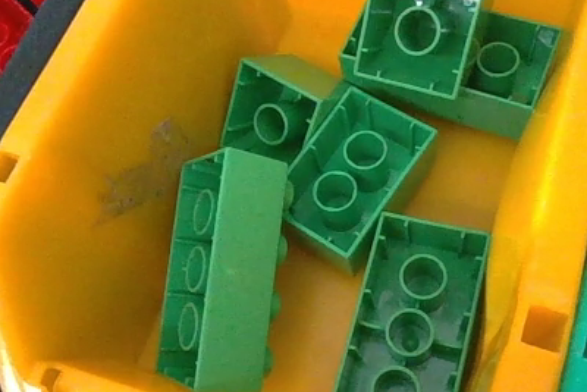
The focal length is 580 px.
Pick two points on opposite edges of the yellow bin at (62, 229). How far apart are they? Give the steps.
Real span ≈ 12.1 cm
Opposite edges: (3, 137), (581, 263)
Apparent span = √((581 − 3)² + (263 − 137)²) = 592 px
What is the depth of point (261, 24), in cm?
19.8
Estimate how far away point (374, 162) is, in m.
0.18
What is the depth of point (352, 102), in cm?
17.8
